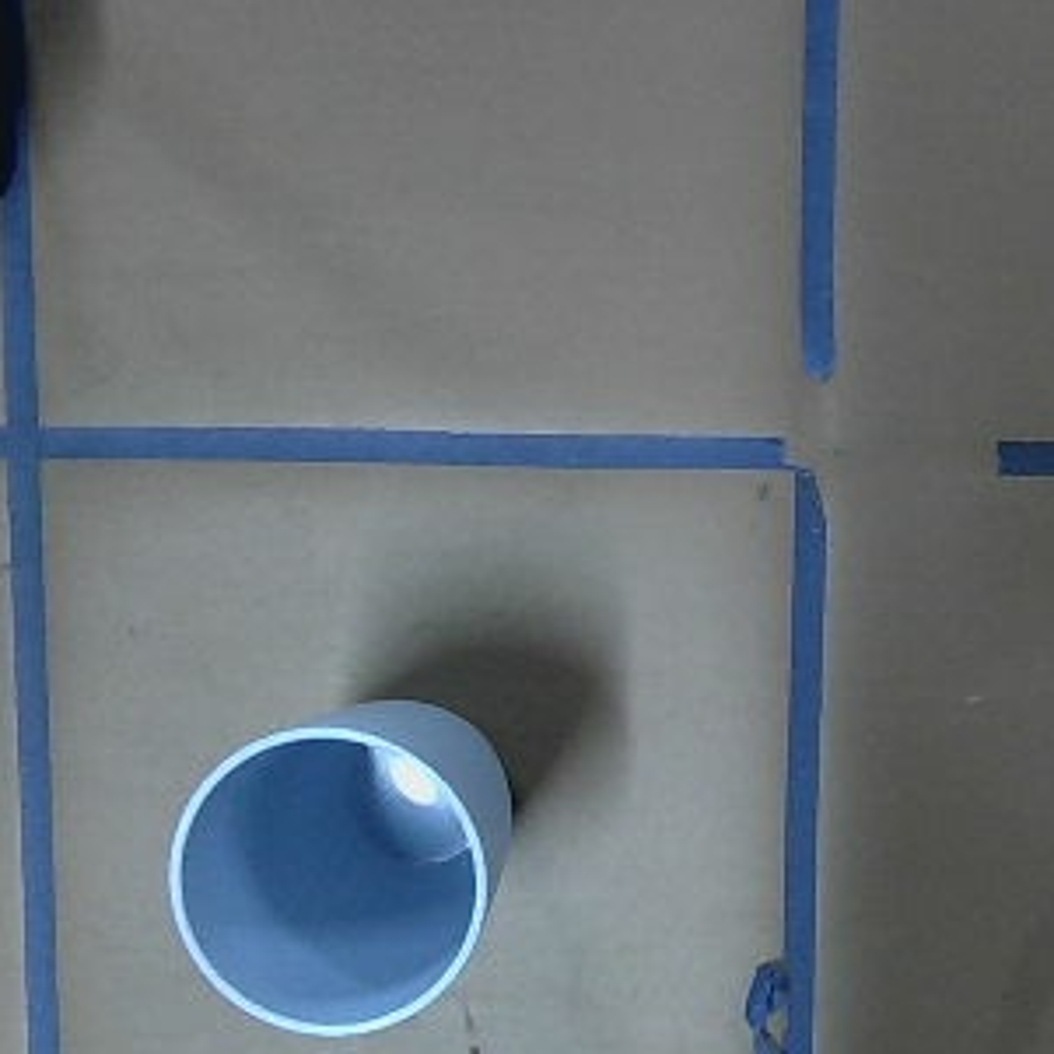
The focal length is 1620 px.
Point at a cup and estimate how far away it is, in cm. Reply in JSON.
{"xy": [341, 849], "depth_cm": 49.8}
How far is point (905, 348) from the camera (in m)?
0.487
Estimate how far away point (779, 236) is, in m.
0.484
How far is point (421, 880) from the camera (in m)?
0.503
